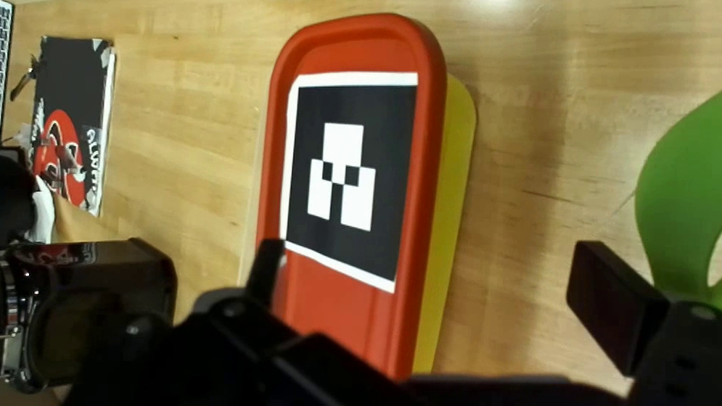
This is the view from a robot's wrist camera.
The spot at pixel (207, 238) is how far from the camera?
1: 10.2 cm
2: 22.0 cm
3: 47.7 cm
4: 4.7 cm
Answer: 3
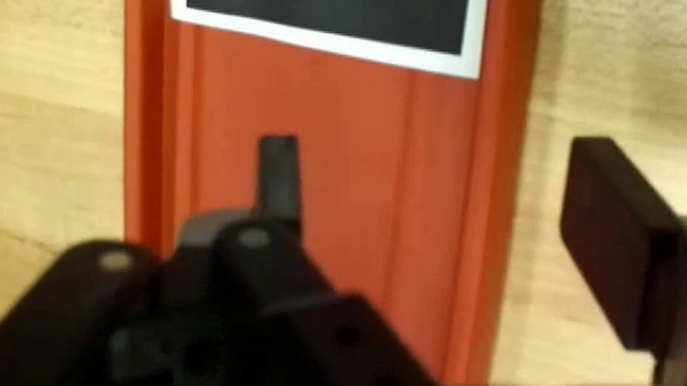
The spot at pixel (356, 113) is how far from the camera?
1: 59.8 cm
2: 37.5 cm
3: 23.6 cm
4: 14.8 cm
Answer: 3
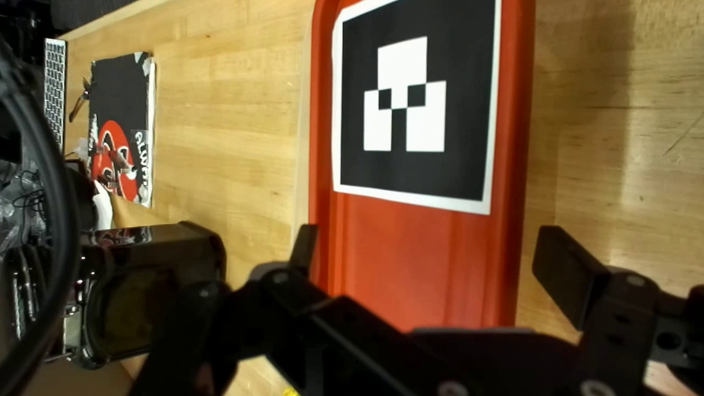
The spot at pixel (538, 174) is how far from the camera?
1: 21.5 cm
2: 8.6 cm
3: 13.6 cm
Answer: 1
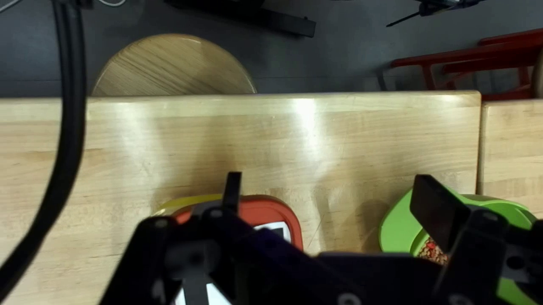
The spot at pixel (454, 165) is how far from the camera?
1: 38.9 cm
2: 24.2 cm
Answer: 1
